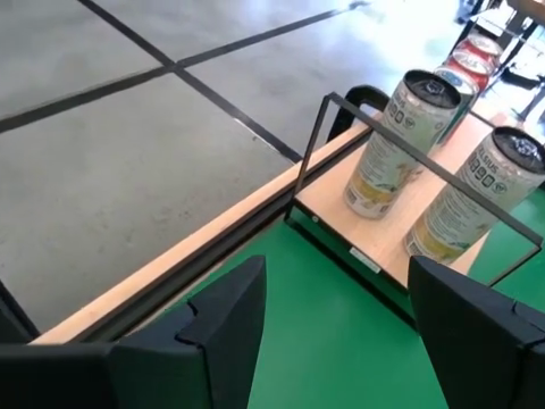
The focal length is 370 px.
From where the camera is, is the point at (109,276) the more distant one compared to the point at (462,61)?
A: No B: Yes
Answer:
B
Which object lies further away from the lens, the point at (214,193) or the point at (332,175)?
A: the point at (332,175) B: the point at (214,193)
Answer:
B
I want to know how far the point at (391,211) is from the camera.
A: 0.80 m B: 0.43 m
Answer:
B
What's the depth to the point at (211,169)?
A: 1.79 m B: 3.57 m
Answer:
A
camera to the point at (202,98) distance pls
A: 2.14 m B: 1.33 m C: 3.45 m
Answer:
A
